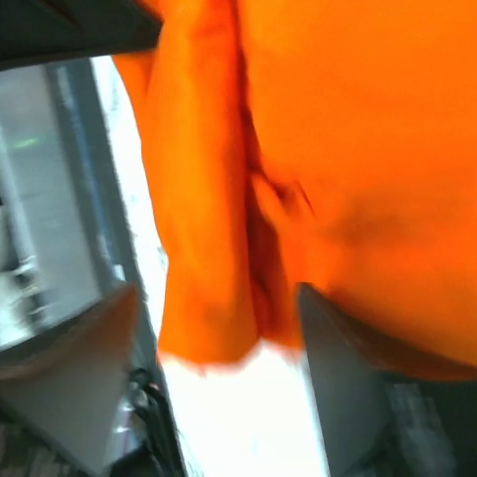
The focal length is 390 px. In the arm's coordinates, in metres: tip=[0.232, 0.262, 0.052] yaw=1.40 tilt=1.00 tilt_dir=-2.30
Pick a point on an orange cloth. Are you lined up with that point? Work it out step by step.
Orange cloth: at (349, 148)
Spot straight below the gripper: (277, 267)
Offset right in the picture ≈ 0.027 m
Offset up in the picture ≈ 0.054 m
Picture right, in the arm's axes = (cos(yaw), sin(yaw)) = (cos(1.40), sin(1.40)) = (0.170, 0.985)
Picture up, in the arm's axes = (-sin(yaw), cos(yaw)) = (-0.985, 0.170)
Move = offset right * picture right + offset up * picture up = 0.027 * (0.170, 0.985) + 0.054 * (-0.985, 0.170) = (-0.049, 0.036) m
Goal = tip + move = (0.232, 0.262) + (-0.049, 0.036) = (0.183, 0.298) m
Distance to move = sqrt((-0.049)^2 + 0.036^2) = 0.061 m
Lined up (within 0.02 m)? 0.061 >= 0.02, so no
